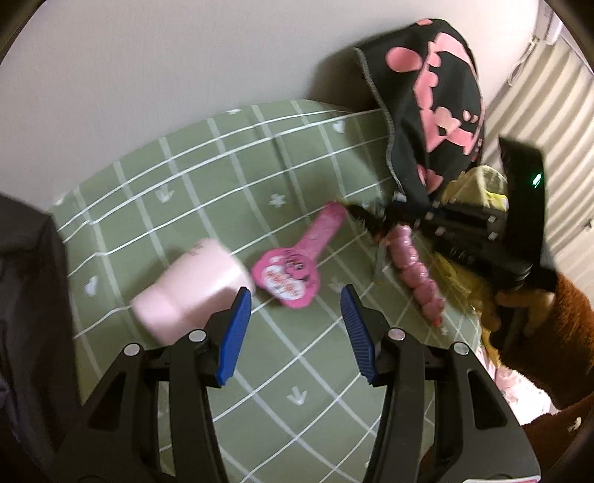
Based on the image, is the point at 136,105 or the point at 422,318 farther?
the point at 422,318

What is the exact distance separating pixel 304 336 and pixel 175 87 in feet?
0.739

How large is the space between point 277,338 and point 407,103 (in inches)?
10.61

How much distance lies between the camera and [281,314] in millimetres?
174

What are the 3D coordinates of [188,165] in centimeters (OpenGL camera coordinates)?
(-9.3, 6.4, -17.6)

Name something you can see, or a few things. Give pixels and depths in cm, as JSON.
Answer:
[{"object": "green checked bedsheet", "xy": [208, 178], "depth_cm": 18.5}, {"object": "magenta key-shaped wrapper", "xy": [293, 268], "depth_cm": 17.9}, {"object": "pale pink bottle", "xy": [193, 286], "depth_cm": 11.4}]

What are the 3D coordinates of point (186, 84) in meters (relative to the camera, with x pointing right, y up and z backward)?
(-0.088, 0.124, -0.137)

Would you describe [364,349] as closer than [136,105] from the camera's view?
Yes

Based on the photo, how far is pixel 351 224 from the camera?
0.824ft

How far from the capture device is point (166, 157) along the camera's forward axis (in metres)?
0.166

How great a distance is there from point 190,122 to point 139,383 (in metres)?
0.200

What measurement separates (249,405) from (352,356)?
0.311ft

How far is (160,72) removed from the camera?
4.43 inches

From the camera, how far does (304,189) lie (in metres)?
0.221

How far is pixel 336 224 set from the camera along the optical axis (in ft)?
0.653

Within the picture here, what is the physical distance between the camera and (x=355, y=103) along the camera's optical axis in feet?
0.959

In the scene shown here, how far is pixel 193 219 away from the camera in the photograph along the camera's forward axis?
0.587ft
